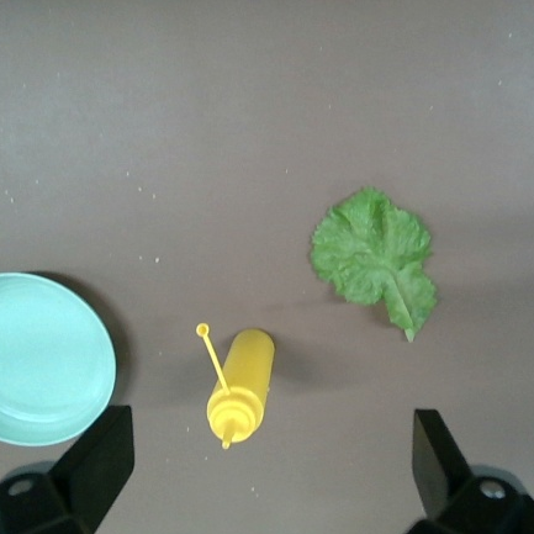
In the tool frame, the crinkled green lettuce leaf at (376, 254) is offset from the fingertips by 3.3 in right, 0.5 in up and 13.4 in forward.
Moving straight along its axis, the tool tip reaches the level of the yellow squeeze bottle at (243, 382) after 9.4 in.
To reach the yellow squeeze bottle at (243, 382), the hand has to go left.
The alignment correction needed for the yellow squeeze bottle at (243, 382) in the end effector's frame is 1.7 in left and 3.4 in down.
